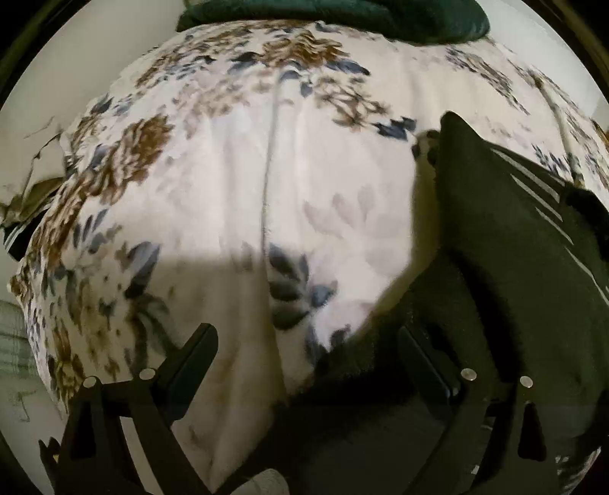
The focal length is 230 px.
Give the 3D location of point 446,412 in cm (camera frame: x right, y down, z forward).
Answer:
(4.6, 5.1, 5.4)

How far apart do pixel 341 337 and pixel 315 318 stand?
0.74 inches

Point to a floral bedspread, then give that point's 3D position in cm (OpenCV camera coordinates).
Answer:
(213, 183), at (-7.3, -5.9, 16.6)

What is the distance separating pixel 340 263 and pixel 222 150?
0.138 m

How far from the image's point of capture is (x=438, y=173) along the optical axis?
0.145 metres

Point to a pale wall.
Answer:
(57, 76)

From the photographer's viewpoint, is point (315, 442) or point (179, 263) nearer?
point (315, 442)

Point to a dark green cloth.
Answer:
(342, 15)

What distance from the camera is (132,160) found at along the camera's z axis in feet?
0.617

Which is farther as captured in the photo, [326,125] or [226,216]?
[326,125]

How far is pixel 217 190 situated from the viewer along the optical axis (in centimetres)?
16.3

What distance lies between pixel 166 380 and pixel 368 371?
0.100m

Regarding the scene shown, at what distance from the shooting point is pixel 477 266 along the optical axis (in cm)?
11.3

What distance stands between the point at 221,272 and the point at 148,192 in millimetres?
115

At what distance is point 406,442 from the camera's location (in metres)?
0.089

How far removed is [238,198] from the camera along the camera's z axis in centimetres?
15.9

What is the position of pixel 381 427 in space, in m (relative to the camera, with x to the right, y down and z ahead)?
(0.041, 0.093, 0.097)

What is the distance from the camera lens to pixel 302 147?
0.564 feet

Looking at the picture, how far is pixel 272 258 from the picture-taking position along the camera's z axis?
138 mm

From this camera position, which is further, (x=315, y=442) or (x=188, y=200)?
(x=188, y=200)
